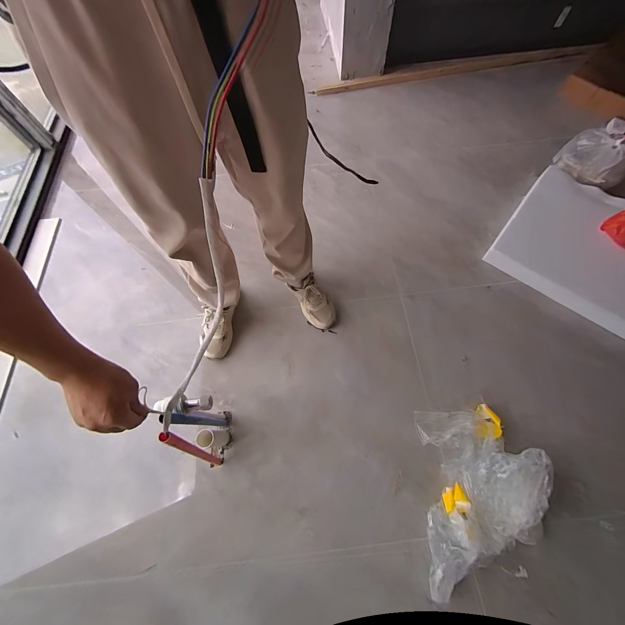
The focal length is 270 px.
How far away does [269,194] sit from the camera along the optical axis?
1.983 ft

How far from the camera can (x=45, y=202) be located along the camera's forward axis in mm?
1314

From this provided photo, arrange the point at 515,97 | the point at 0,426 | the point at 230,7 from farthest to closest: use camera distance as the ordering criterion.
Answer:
the point at 515,97
the point at 0,426
the point at 230,7

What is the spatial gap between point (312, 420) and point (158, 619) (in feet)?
2.026

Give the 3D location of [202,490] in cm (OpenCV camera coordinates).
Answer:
(-33.1, 53.7, 82.9)

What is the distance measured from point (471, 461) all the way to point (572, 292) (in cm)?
75.7

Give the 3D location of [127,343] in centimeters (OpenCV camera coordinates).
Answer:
(-67.7, 11.4, 100.4)

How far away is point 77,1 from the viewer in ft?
1.053

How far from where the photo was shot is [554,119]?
1.375m

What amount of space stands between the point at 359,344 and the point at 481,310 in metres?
0.471

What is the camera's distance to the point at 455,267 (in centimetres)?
107.8

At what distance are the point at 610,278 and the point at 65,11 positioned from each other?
152.3cm

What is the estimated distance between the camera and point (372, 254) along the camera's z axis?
112.9 centimetres

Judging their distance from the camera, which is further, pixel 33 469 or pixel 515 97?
pixel 515 97

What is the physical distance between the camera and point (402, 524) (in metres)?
0.758

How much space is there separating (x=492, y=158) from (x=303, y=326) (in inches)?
52.08

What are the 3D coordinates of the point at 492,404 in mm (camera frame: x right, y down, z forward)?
(587, 300, 894)

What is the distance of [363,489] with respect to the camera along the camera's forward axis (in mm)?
803

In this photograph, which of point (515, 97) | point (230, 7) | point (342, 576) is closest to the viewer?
point (230, 7)

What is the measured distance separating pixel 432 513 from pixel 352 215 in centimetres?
109.9

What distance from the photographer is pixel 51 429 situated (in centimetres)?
98.5

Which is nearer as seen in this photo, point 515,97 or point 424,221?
point 424,221

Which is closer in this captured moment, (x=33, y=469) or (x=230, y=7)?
(x=230, y=7)
